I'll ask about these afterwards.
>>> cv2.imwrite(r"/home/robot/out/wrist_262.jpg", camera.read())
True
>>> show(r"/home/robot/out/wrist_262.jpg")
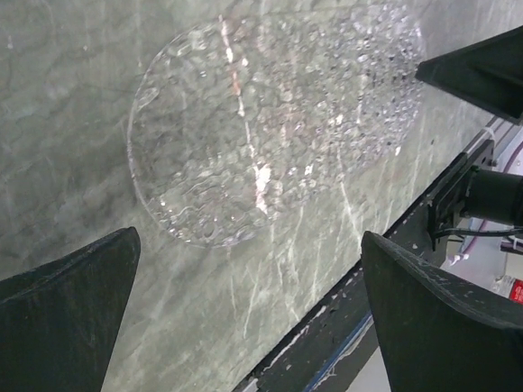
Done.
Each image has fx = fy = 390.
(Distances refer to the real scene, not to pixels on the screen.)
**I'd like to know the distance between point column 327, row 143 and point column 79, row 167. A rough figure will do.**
169 millimeters

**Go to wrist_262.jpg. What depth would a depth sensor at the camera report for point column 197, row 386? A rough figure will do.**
232 millimeters or so.

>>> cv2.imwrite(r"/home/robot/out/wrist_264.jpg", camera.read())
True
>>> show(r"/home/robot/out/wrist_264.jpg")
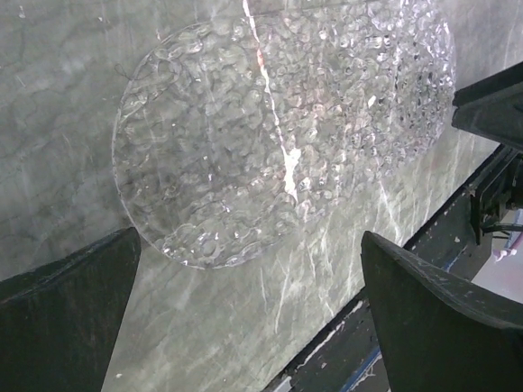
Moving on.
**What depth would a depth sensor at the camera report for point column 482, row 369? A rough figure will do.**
Depth: 67 millimeters.

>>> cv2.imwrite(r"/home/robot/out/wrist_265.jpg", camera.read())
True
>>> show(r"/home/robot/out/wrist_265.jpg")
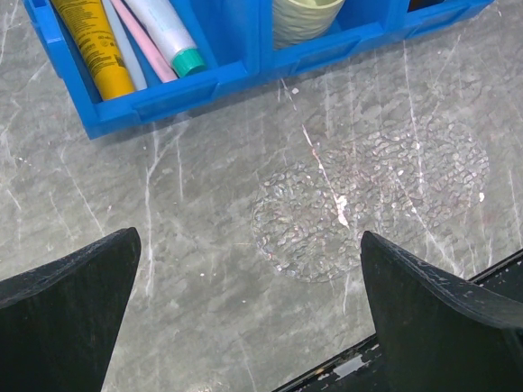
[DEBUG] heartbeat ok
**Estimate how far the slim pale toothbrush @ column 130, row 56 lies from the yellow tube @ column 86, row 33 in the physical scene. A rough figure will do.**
About 40 millimeters.

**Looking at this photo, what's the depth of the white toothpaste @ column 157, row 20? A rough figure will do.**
Roughly 353 millimeters from the viewpoint.

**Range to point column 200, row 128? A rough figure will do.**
It's roughly 373 millimeters from the lens.

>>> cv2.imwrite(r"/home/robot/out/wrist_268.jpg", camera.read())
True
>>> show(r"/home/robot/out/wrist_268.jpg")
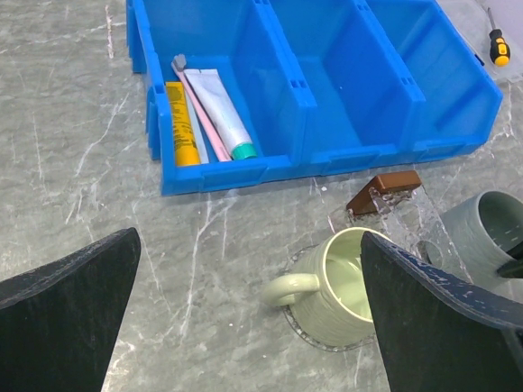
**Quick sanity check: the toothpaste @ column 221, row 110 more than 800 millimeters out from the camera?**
No.

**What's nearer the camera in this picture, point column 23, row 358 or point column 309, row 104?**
Point column 23, row 358 sits closer.

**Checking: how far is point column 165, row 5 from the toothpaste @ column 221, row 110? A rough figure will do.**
My estimate is 140 millimeters.

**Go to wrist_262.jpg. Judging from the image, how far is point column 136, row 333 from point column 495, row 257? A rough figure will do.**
Close to 752 millimeters.

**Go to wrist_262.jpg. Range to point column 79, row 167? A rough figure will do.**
Approximately 156 millimeters.

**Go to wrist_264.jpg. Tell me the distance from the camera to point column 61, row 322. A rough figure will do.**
95 millimeters from the camera.

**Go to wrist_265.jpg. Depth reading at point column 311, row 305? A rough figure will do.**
Around 365 millimeters.

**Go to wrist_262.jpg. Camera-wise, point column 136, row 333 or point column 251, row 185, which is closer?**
Point column 136, row 333 is the nearer one.

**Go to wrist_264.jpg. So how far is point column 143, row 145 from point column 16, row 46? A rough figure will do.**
Best guess: 55 millimeters.

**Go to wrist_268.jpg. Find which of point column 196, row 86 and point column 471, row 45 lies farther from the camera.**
Point column 471, row 45, by depth.

